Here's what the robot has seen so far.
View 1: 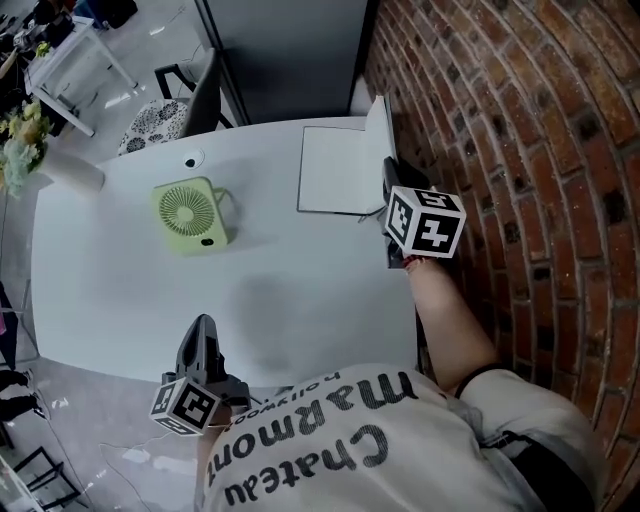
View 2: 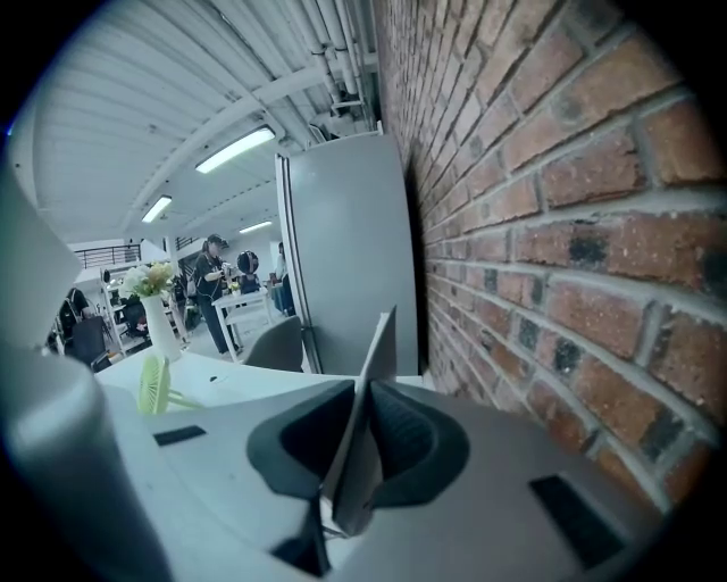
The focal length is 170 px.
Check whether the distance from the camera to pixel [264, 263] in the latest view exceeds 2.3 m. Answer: yes
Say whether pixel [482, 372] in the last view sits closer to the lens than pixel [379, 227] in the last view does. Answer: yes
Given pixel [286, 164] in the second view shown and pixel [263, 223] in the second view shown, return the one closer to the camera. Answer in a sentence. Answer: That's pixel [286, 164] in the second view shown.
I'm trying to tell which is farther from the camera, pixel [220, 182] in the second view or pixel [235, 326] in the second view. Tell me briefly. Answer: Probably pixel [220, 182] in the second view.
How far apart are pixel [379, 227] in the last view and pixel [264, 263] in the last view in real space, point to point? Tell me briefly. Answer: About 4.53 m, straight-line.
